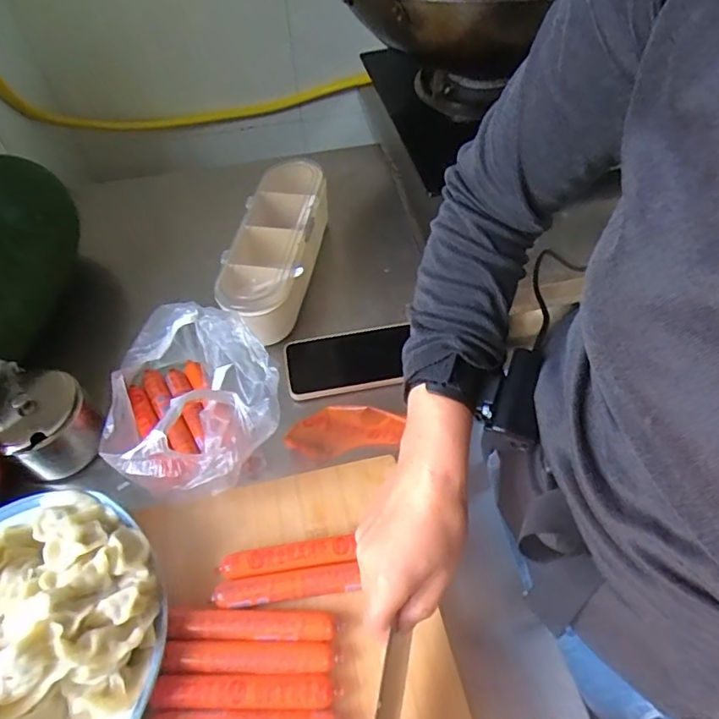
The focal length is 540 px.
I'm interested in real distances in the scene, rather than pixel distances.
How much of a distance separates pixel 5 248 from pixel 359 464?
0.428 metres

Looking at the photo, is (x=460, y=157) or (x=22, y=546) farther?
(x=22, y=546)

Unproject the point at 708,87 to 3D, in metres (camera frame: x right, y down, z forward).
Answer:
(0.131, -0.102, 0.202)

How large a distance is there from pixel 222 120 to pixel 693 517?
1.105 metres

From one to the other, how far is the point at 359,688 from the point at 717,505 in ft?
1.021

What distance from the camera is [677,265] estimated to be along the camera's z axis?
0.221 m

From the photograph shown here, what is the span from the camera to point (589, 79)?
26.5 centimetres

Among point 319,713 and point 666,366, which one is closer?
point 666,366

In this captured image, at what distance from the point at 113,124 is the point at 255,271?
0.630 m

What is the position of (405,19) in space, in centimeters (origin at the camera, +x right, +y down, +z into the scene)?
(5.3, -38.7, 61.0)

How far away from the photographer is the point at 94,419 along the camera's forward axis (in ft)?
1.849

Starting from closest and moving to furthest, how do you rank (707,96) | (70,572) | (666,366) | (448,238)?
(707,96)
(666,366)
(448,238)
(70,572)

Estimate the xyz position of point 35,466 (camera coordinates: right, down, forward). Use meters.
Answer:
(-0.309, 0.102, 0.511)

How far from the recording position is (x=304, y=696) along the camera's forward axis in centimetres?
39.2

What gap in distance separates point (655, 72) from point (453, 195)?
17.6 centimetres

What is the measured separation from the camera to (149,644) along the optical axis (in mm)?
406

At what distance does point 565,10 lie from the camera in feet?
0.877

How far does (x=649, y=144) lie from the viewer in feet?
0.761

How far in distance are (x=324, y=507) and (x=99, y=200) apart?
60.4 centimetres

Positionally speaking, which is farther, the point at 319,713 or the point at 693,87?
the point at 319,713

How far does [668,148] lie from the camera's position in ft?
0.731

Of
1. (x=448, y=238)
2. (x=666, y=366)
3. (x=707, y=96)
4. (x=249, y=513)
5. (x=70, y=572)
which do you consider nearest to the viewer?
(x=707, y=96)

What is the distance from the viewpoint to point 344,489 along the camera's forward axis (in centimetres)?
51.5
